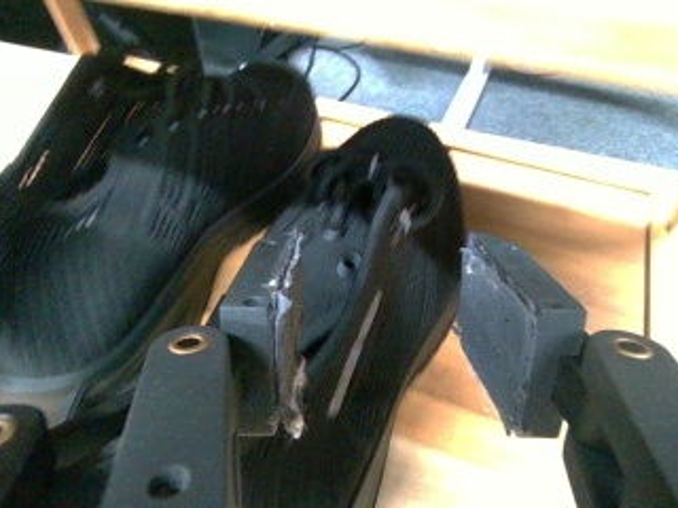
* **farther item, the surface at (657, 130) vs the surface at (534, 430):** the surface at (657, 130)
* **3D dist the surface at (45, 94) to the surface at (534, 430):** 469 millimeters
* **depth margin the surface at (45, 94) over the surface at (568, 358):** 329 millimeters
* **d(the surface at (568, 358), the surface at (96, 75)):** 241 millimeters
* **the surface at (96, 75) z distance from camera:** 225 millimeters
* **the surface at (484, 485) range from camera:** 196 millimeters
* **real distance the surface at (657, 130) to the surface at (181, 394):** 1659 millimeters
